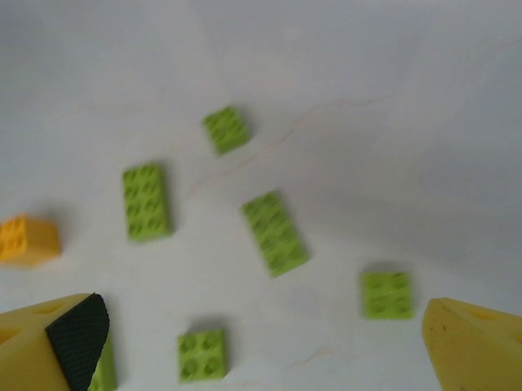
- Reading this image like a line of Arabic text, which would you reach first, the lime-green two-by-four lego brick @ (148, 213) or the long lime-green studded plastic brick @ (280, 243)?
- the long lime-green studded plastic brick
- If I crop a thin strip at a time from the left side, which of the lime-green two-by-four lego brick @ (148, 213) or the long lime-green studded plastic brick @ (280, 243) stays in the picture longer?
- the long lime-green studded plastic brick
